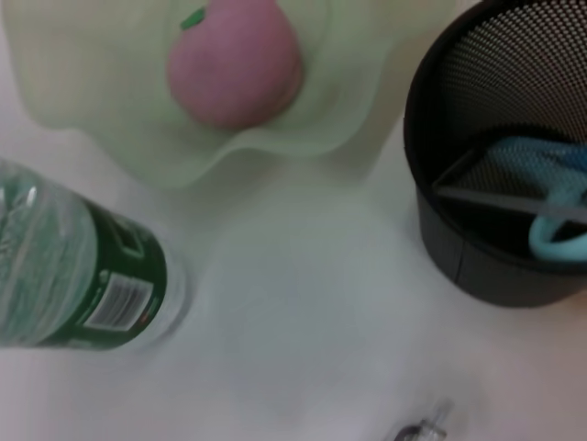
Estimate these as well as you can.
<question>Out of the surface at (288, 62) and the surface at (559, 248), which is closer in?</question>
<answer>the surface at (559, 248)</answer>
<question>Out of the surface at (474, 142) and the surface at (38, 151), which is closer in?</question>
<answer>the surface at (474, 142)</answer>
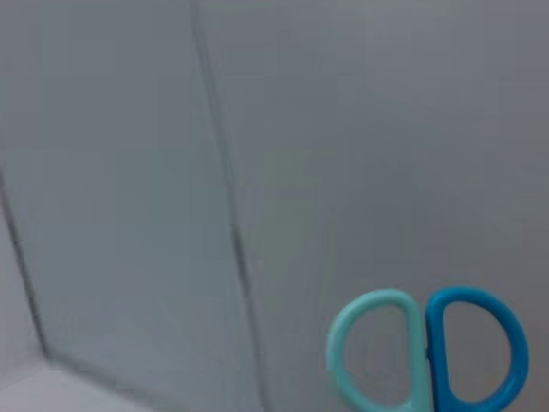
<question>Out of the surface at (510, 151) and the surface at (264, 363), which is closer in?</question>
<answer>the surface at (510, 151)</answer>
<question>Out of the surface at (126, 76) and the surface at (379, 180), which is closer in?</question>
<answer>the surface at (379, 180)</answer>
